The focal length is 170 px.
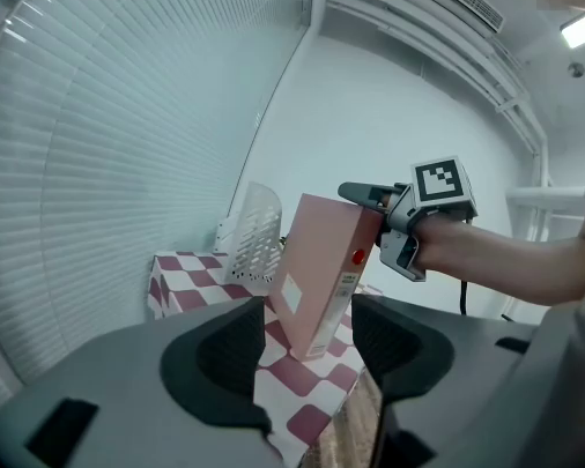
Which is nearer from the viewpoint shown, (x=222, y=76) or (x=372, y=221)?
(x=372, y=221)

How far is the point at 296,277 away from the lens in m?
0.39

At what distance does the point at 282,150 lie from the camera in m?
1.20

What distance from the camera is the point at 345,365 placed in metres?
0.33

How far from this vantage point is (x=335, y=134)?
1.16 m

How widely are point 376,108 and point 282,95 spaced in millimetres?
775

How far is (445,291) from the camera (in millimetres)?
1153

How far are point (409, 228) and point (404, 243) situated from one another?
22 millimetres

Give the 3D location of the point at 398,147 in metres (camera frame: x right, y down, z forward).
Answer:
(0.851, -0.691, 1.148)

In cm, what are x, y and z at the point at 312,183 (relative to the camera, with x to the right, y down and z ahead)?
(14.6, -37.4, 123.7)

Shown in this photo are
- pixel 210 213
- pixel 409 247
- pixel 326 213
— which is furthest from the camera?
pixel 210 213

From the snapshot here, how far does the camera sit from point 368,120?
112.9 centimetres

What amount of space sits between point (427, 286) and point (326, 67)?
2.02 metres

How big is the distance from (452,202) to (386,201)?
91 millimetres

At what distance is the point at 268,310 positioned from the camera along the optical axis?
17.91 inches

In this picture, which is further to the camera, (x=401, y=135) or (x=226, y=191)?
(x=401, y=135)

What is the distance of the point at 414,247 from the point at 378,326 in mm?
174

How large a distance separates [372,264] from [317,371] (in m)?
1.04

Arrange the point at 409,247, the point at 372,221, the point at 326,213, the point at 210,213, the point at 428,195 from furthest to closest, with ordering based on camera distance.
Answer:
the point at 210,213, the point at 326,213, the point at 372,221, the point at 409,247, the point at 428,195

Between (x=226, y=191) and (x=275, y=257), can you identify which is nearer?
(x=275, y=257)

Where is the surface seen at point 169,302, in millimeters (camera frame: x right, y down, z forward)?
(-296, 169, 374)

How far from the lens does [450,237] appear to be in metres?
0.16

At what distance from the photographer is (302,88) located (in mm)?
1103
